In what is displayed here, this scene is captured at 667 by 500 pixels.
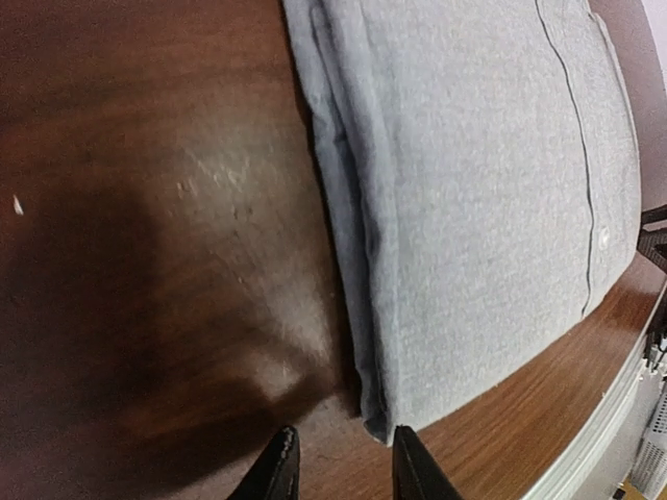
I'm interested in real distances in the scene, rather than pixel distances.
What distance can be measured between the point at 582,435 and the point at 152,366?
14.00 inches

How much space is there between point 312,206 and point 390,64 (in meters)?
0.051

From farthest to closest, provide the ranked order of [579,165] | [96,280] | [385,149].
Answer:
[579,165] > [385,149] > [96,280]

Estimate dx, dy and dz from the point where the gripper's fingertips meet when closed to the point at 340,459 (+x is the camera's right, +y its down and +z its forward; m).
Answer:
(-0.002, 0.021, 0.023)

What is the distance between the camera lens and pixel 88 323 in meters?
0.073

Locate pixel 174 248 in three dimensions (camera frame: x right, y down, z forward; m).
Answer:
(-0.043, -0.003, 0.083)

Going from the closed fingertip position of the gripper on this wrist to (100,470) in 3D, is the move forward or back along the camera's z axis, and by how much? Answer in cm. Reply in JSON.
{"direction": "back", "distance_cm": 1.8}

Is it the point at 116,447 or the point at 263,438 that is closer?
the point at 116,447

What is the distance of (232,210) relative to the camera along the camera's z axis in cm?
8.9

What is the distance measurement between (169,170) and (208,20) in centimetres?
4.5

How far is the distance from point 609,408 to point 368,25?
1.379ft

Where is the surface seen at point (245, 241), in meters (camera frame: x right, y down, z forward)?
(-0.026, -0.005, 0.091)

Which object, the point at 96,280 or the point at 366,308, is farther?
the point at 366,308

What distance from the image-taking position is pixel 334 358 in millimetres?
109

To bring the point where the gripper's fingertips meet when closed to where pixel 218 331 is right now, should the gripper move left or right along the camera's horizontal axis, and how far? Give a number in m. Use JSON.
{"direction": "left", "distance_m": 0.035}

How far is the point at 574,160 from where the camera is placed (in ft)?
0.504

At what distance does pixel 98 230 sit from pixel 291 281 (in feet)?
0.180

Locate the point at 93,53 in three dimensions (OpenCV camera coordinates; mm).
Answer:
(-65, -54, 64)

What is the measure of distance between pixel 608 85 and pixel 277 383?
271mm

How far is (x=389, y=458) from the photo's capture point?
0.128 m

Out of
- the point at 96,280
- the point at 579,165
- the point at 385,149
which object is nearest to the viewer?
the point at 96,280

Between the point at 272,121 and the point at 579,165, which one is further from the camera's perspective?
the point at 579,165

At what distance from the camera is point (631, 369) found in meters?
0.316

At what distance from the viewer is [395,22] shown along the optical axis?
0.308ft

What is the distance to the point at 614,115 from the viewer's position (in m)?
0.182

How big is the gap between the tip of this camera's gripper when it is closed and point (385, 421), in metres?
0.019

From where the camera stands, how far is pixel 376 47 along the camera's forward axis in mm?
92
